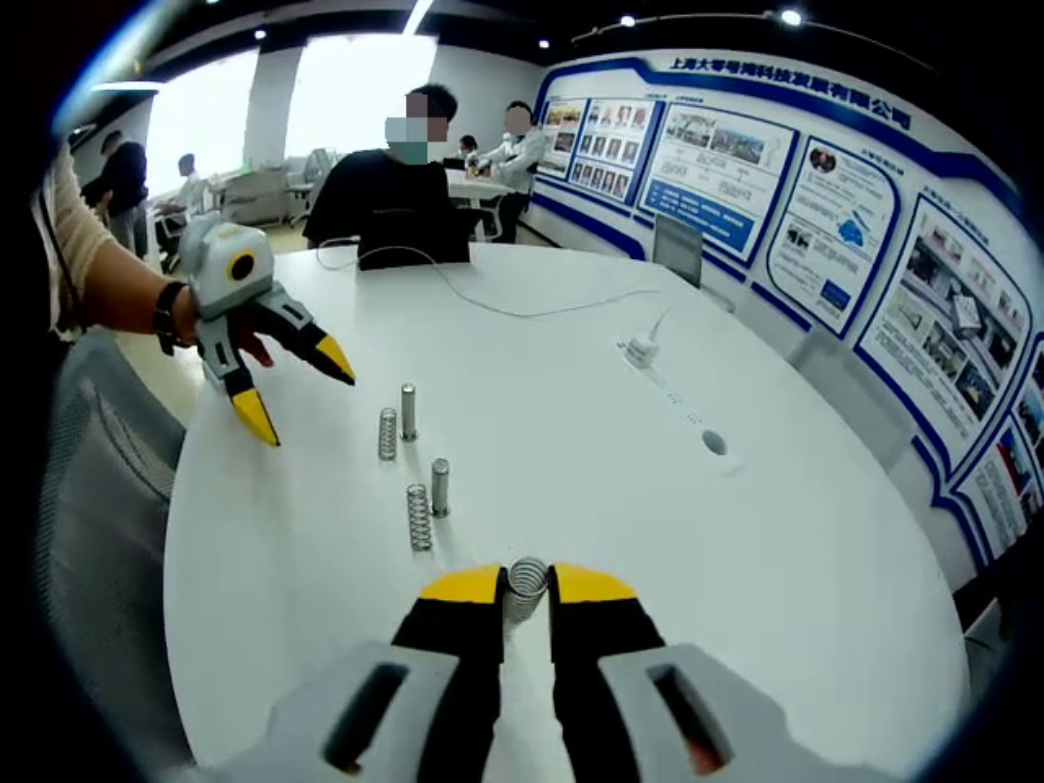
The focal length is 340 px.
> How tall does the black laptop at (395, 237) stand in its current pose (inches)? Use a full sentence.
In this pose, the height of the black laptop at (395, 237) is 4.0 inches.
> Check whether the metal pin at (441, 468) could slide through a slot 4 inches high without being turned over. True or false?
True.
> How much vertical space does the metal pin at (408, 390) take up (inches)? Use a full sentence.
The metal pin at (408, 390) rises 2.2 inches from the table.
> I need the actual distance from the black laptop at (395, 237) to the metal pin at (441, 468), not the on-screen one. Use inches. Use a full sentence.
The direct distance between the black laptop at (395, 237) and the metal pin at (441, 468) works out to 20.6 inches.
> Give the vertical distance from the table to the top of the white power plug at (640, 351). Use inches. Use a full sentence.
The top of the white power plug at (640, 351) is 1.6 inches above the table.
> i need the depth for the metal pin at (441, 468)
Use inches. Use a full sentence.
Along the camera's viewing axis, the metal pin at (441, 468) is 8.5 inches out.
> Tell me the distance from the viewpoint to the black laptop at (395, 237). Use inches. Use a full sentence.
From the viewpoint of this photo, the black laptop at (395, 237) is 21.8 inches away.
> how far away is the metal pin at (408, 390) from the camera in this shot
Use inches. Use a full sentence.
The distance from the camera to the metal pin at (408, 390) is 10.3 inches.
